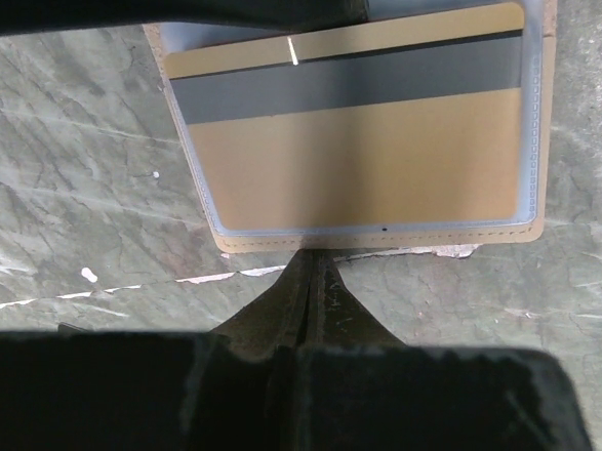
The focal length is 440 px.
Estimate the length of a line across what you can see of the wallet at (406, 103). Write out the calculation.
Physical size ≈ 10.2 cm
Edge pixels: (172, 111), (551, 99)
Apparent size = √((551 − 172)² + (111 − 99)²) = 379 px
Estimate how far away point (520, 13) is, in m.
0.099
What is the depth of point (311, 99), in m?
0.114
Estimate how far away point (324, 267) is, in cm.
12.4
